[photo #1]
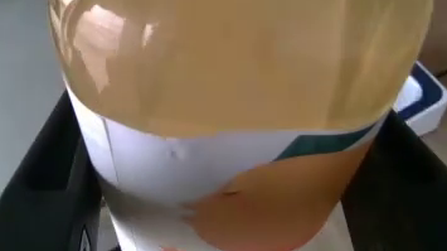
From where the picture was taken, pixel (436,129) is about 44.3 centimeters away.
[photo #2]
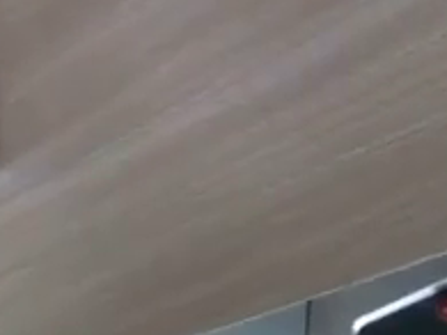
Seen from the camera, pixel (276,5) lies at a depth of 41.4 centimeters.
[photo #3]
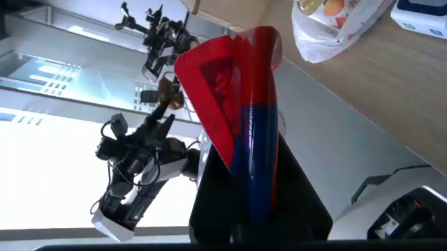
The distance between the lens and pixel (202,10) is 80.6 centimeters.
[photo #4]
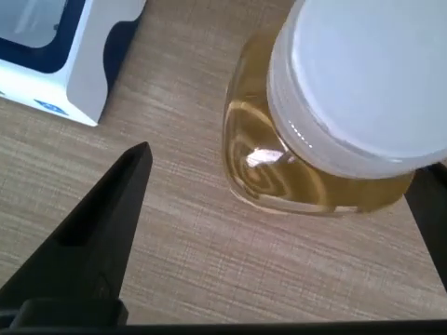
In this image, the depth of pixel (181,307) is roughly 21.4 centimeters.
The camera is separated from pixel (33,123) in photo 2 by 51.6 centimeters.
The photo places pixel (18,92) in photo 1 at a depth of 144.4 centimeters.
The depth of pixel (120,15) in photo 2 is 46.2 centimeters.
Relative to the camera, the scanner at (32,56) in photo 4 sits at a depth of 17.5 centimeters.
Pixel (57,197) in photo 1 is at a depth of 8.2 centimeters.
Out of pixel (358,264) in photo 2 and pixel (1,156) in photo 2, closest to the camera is pixel (358,264) in photo 2.
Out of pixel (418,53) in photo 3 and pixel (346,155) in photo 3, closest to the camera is pixel (418,53) in photo 3.
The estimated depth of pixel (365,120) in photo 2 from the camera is 40.6 centimeters.
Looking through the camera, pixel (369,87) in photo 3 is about 44.1 centimeters away.
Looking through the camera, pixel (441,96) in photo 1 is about 39.9 centimeters away.
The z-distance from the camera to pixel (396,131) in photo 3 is 38.7 centimeters.
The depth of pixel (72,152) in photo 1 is 9.3 centimeters.
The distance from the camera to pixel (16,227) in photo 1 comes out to 7.5 centimeters.
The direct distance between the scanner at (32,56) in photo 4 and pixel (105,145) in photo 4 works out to 7.1 centimeters.
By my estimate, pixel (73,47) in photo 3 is 333.0 centimeters from the camera.
